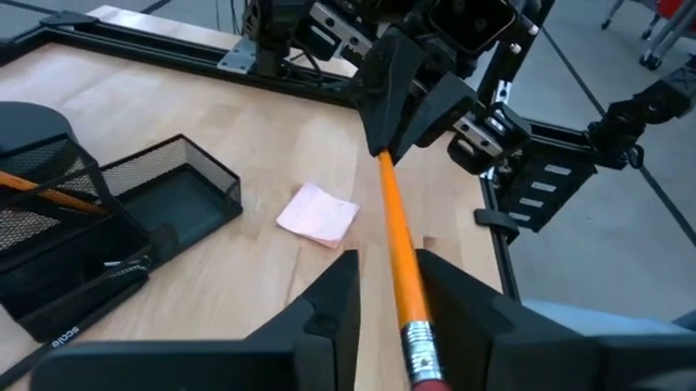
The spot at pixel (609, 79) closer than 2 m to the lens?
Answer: Nope
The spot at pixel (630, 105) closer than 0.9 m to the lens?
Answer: Yep
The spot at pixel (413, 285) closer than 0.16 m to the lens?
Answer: Yep
